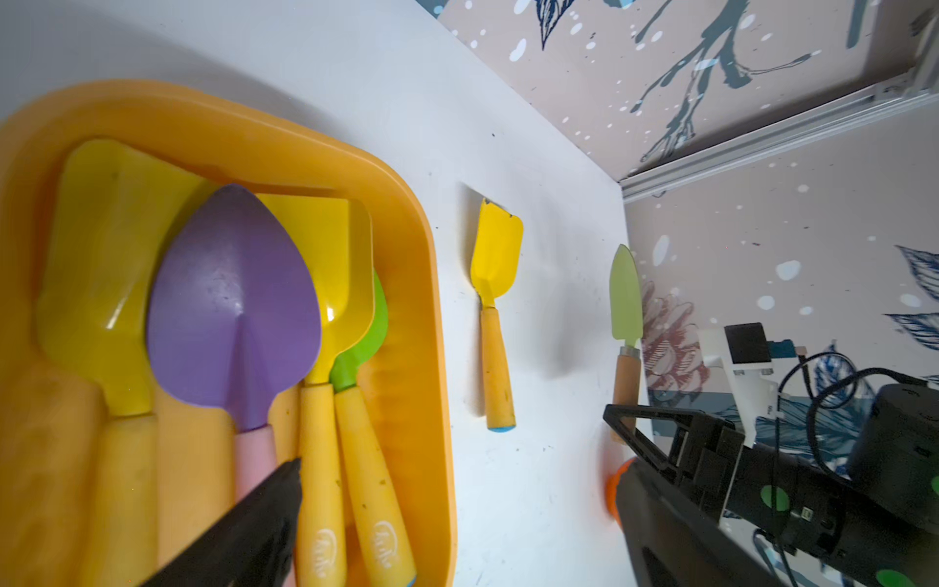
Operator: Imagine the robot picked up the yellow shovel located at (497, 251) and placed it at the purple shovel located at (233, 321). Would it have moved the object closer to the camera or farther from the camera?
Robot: Closer
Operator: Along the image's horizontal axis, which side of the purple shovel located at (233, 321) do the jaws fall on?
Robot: Right
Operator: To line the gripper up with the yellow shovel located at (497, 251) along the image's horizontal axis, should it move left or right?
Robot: Right
